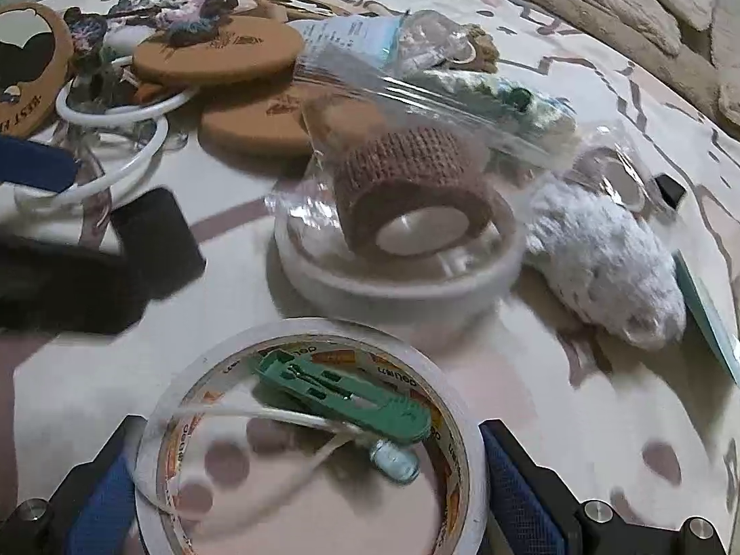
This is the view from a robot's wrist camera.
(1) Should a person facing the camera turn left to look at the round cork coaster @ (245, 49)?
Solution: no
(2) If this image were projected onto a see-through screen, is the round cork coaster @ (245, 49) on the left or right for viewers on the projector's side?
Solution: left
